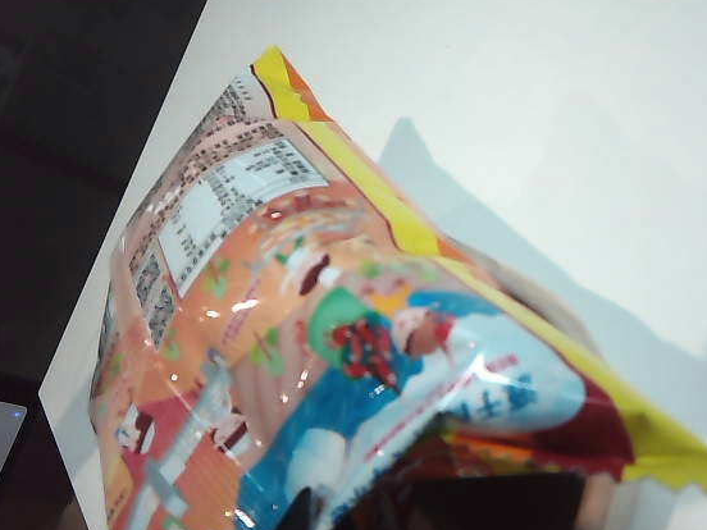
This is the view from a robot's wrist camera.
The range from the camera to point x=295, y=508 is eighty-eight millimetres.
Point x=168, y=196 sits one hundred fifty-four millimetres from the camera.
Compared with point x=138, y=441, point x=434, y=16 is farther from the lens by one hundred sixty-one millimetres.
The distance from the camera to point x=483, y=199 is two hundred eighteen millimetres.
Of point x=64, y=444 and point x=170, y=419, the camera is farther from point x=64, y=444.
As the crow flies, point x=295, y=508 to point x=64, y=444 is four hundred ninety-one millimetres.
